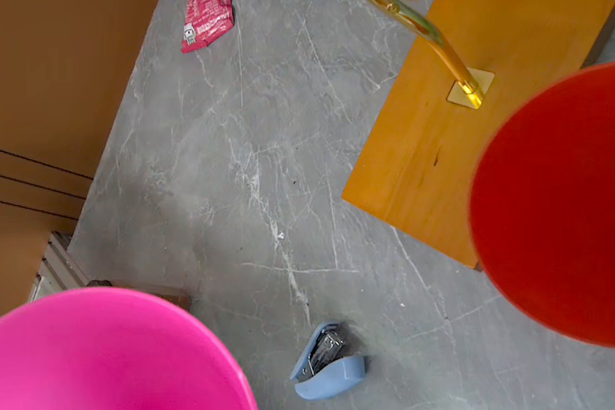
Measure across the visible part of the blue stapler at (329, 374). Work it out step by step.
True span ≈ 4.4 cm
Edges: (307, 343), (342, 392)
Span in pixels = sqrt((342 - 307)^2 + (392 - 343)^2) = 60 px
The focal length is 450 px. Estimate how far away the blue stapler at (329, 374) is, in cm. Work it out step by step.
Distance from the camera = focal length * true span / span in pixels = 450 * 4.4 / 60 = 33.0 cm
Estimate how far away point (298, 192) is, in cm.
43.0
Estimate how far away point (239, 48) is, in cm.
52.7
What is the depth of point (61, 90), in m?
0.691
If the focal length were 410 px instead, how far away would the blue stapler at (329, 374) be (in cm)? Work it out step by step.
Distance from the camera = focal length * true span / span in pixels = 410 * 4.4 / 60 = 30.1 cm
